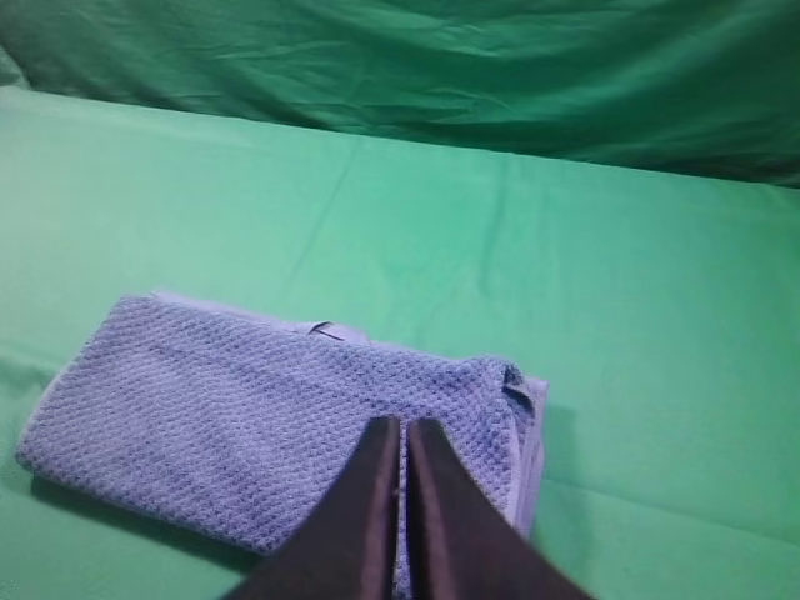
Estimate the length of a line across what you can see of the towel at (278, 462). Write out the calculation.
True span: about 20.0 cm
Edge pixels: (261, 553), (305, 323)
Span in pixels = sqrt((305 - 261)^2 + (553 - 323)^2) = 234 px
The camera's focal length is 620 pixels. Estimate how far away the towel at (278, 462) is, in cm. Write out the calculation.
Depth = focal length * true span / span in pixels = 620 * 20.0 / 234 = 53.0 cm
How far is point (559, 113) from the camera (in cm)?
66.7
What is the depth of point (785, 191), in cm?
60.5
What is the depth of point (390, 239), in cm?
63.0
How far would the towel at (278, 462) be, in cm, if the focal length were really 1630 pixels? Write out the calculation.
Depth = focal length * true span / span in pixels = 1630 * 20.0 / 234 = 139.3 cm
